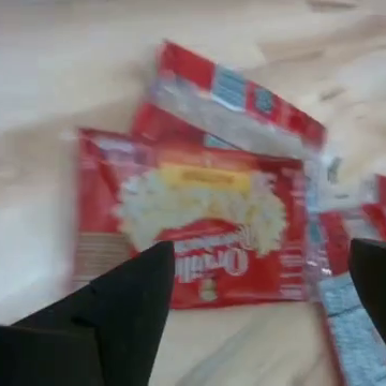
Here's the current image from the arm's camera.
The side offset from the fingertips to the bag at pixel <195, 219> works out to 3 centimeters to the left.
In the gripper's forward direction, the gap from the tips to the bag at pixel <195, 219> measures 12 centimeters.
